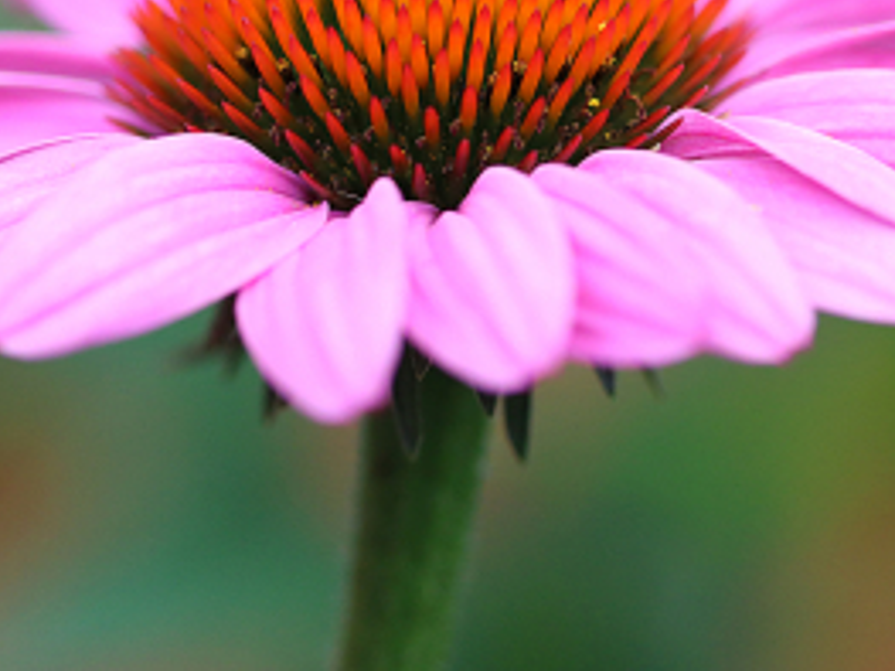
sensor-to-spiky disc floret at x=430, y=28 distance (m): 0.10
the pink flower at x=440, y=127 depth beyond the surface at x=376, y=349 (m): 0.02
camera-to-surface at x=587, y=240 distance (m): 0.09
